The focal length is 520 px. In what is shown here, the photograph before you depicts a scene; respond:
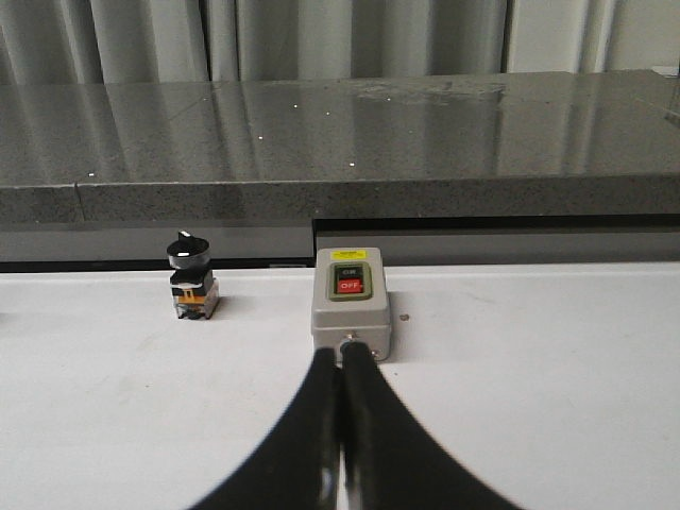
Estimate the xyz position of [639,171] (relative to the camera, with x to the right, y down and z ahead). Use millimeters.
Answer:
(277, -65, 483)

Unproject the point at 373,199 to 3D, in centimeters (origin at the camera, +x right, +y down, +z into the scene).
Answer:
(3.5, -4.1, 49.3)

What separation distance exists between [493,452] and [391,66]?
921 mm

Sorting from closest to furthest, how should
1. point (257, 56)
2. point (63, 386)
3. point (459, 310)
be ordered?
point (63, 386)
point (459, 310)
point (257, 56)

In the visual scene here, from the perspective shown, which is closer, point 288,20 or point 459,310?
point 459,310

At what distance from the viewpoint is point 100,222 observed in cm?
52.5

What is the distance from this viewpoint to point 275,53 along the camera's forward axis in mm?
1062

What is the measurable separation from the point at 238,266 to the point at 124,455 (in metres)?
0.246

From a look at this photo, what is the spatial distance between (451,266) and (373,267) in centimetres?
13.3

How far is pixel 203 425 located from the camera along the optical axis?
13.66 inches

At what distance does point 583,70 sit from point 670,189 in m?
0.659

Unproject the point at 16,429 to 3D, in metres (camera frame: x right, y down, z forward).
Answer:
(-0.211, 0.123, 0.348)

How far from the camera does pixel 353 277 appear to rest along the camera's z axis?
16.12 inches

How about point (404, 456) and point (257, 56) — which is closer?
point (404, 456)

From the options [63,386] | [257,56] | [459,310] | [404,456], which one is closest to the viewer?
[404,456]

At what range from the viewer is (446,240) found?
52.7 centimetres

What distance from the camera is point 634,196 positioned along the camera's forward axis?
48.1cm

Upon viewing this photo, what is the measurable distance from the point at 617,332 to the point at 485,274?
126 millimetres

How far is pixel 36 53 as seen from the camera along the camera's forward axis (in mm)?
1064

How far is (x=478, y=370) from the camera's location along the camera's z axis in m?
0.386

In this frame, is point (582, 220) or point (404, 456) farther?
point (582, 220)

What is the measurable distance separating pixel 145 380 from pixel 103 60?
0.857m

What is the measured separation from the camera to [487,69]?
1062mm
